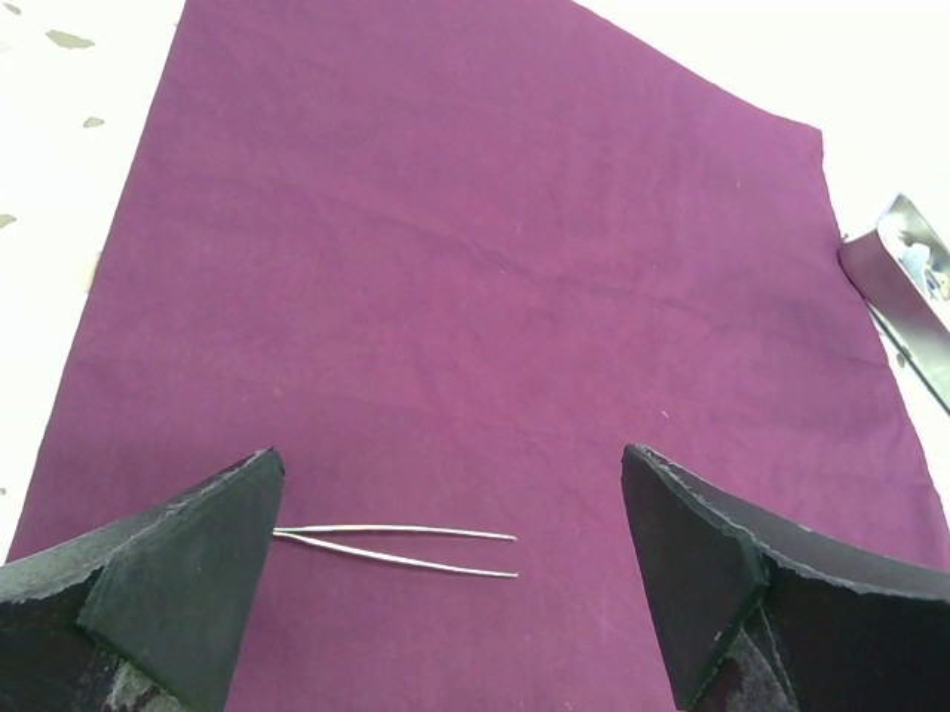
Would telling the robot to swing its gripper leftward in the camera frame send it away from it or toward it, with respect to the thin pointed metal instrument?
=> Toward it.
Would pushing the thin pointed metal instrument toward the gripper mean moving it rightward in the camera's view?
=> Yes.
